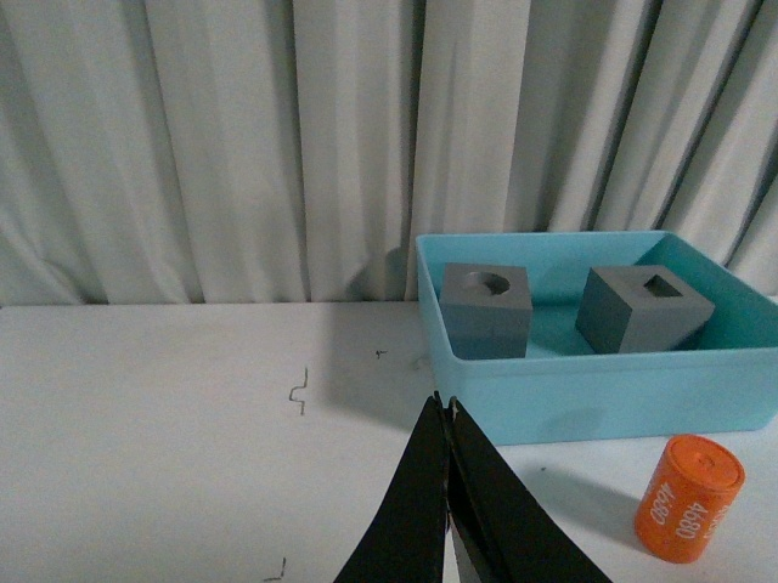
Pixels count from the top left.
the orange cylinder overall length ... 9.0 cm.
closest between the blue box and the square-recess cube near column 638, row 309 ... The blue box.
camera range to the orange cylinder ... 30.4 cm.
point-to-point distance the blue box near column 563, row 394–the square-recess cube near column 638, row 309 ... 14.2 cm.
